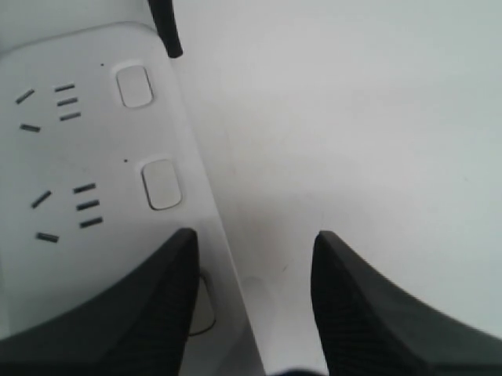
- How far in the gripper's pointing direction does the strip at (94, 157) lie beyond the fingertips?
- 2.1 cm
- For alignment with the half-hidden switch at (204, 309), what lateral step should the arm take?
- left: 1.5 cm
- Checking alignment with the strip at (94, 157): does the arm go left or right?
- left
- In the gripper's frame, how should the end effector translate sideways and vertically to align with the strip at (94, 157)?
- left: 5.2 cm, up: 3.3 cm
